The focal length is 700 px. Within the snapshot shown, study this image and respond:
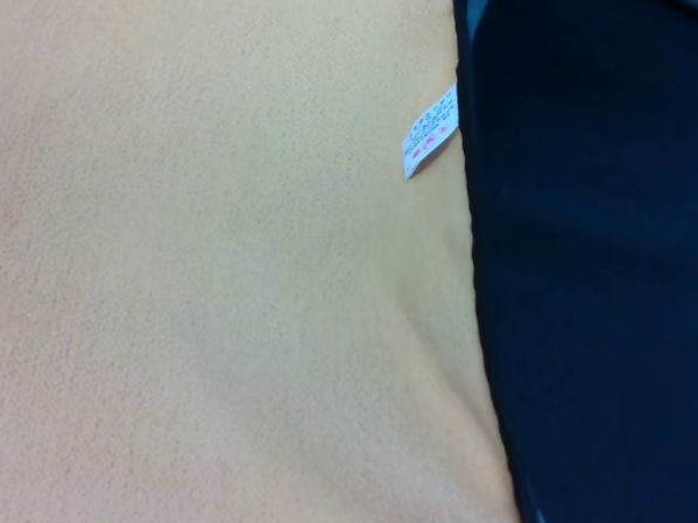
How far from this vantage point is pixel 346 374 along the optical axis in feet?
0.797

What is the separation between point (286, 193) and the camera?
0.871 feet

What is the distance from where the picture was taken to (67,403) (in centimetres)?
21.1

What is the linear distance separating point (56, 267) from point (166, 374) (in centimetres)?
4.8

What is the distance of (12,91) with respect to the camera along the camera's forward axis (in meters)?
0.244

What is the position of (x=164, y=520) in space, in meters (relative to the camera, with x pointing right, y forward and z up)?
(-0.053, 0.207, -0.075)

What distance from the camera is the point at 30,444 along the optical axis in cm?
20.4

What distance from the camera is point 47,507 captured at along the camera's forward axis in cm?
19.9

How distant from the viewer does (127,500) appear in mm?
206

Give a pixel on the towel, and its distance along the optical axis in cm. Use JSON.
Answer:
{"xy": [216, 270], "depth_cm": 24.3}

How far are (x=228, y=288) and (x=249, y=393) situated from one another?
3.7 cm

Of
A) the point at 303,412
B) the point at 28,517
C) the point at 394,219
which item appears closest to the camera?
the point at 28,517

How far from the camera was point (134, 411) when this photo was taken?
0.711ft

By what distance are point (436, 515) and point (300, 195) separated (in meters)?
0.124

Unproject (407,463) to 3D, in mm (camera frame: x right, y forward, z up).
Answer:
(19, 236, -67)

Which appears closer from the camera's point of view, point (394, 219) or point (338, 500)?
point (338, 500)

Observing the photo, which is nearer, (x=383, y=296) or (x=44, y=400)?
(x=44, y=400)

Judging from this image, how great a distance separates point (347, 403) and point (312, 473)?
0.025m
